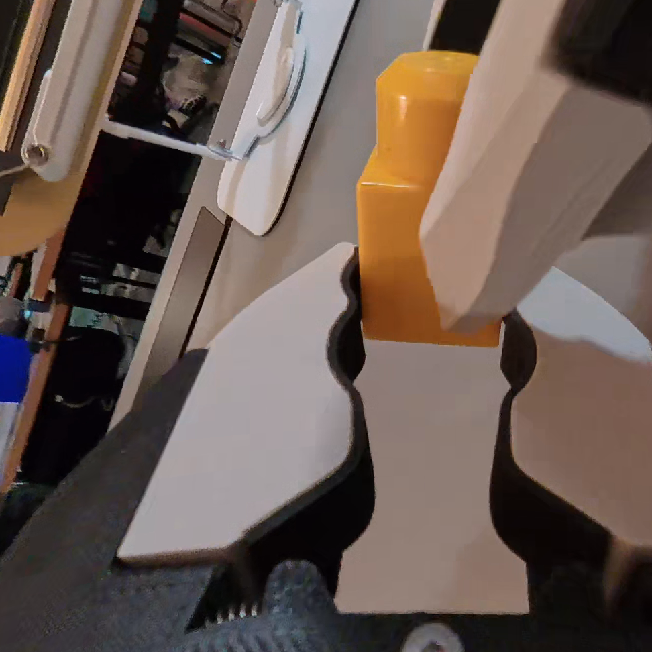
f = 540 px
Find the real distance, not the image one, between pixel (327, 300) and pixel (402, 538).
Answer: The distance is about 5.7 in.
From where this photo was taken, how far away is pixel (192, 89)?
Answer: Its depth is about 166.7 in.
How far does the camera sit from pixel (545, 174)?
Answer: That's 2.3 in.
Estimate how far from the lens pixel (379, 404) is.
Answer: 9.7 in, roughly.
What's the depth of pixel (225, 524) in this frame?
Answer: That's 2.8 in.
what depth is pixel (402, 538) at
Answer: That's 8.5 in.
